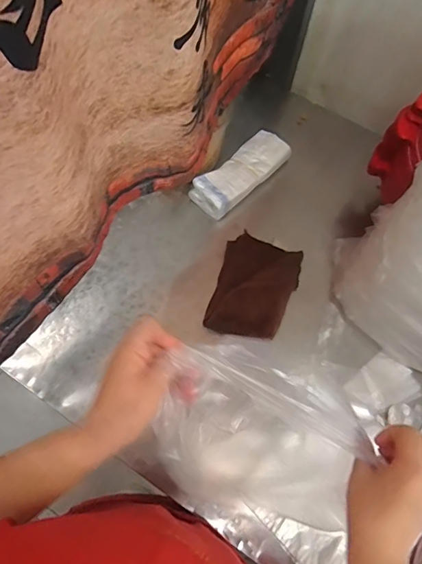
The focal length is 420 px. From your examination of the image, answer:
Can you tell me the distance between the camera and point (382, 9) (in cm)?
78.9

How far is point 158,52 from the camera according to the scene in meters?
0.425

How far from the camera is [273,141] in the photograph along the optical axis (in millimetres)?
816

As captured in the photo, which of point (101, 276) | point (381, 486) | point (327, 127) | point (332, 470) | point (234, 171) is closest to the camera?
point (381, 486)

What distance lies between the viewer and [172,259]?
72.3 centimetres

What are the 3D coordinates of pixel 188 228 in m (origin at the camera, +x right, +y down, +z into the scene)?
(-0.041, -0.097, 0.764)

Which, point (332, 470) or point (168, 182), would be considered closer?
point (332, 470)

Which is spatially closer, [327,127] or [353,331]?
[353,331]

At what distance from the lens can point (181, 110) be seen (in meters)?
0.503

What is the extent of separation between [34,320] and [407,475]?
429 mm

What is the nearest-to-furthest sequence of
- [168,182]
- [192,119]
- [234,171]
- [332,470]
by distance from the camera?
[332,470], [192,119], [168,182], [234,171]

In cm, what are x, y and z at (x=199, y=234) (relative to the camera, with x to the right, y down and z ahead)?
(-2.1, -8.7, 76.1)

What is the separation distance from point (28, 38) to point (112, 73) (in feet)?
0.485

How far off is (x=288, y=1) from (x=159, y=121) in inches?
16.56

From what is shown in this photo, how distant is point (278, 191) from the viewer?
2.700ft

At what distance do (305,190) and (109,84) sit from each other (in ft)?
1.602

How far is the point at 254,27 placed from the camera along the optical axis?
25.49 inches

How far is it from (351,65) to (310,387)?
768 millimetres

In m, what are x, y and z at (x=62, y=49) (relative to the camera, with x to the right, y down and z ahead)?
(-0.124, -0.194, 0.349)

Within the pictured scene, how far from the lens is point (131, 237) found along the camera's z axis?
2.360 feet

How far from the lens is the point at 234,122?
2.632 ft

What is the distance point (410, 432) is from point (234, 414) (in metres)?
0.182

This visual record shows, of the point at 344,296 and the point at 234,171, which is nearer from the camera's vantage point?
the point at 344,296
